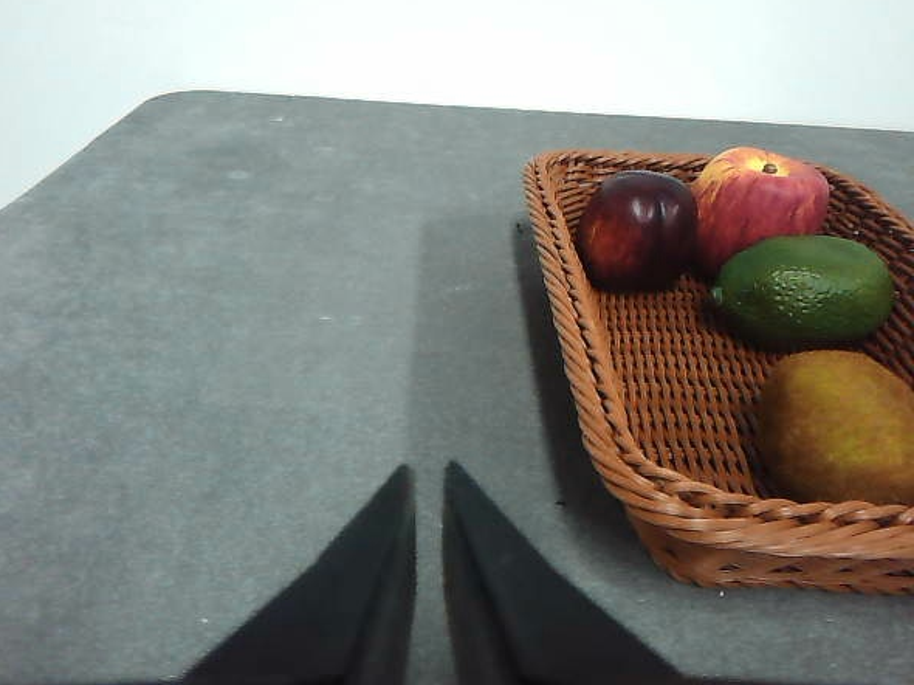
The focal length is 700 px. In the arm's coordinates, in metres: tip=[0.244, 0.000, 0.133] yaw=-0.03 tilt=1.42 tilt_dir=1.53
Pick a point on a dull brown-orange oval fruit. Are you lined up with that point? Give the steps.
Dull brown-orange oval fruit: at (840, 428)
Spot straight below the gripper: below the image
Error right in the image ≈ 0.141 m
Error up in the image ≈ 0.098 m
Image right, in the arm's axes = (cos(yaw), sin(yaw)) = (cos(-0.03), sin(-0.03)) = (1.000, -0.030)
Image up, in the arm's axes = (-sin(yaw), cos(yaw)) = (0.030, 1.000)
Move = error right * image right + error up * image up = 0.141 * (1.000, -0.030) + 0.098 * (0.030, 1.000) = (0.144, 0.094) m
Goal = tip + move = (0.244, 0.000) + (0.144, 0.094) = (0.388, 0.094) m
Length of the move = sqrt(0.144^2 + 0.094^2) = 0.172 m
Lined up (within 0.02 m)? 0.172 >= 0.02, so no
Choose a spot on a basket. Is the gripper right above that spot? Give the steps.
Basket: at (666, 409)
Spot straight below the gripper: below the image
Error right in the image ≈ 0.108 m
Error up in the image ≈ 0.159 m
Image right, in the arm's axes = (cos(yaw), sin(yaw)) = (cos(-0.03), sin(-0.03)) = (1.000, -0.030)
Image up, in the arm's axes = (-sin(yaw), cos(yaw)) = (0.030, 1.000)
Move = error right * image right + error up * image up = 0.108 * (1.000, -0.030) + 0.159 * (0.030, 1.000) = (0.113, 0.156) m
Goal = tip + move = (0.244, 0.000) + (0.113, 0.156) = (0.357, 0.156) m
Length of the move = sqrt(0.113^2 + 0.156^2) = 0.193 m
Lined up (within 0.02 m)? 0.193 >= 0.02, so no
